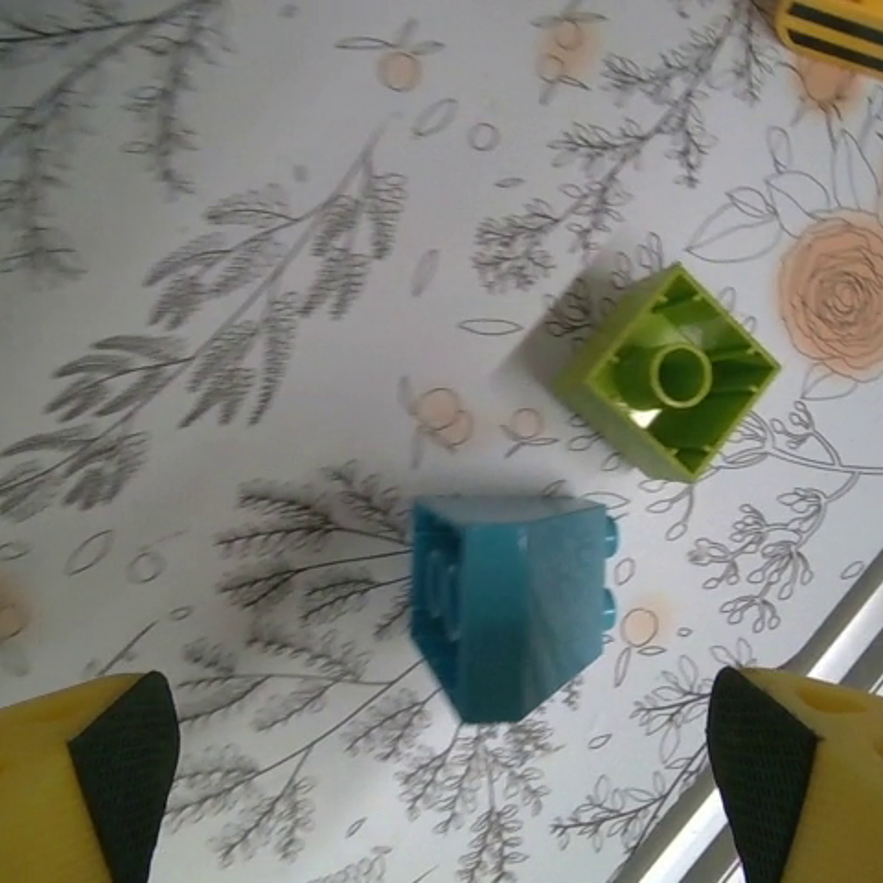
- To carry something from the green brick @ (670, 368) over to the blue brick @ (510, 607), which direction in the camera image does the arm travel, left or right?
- Left.
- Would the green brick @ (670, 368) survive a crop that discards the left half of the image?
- Yes.
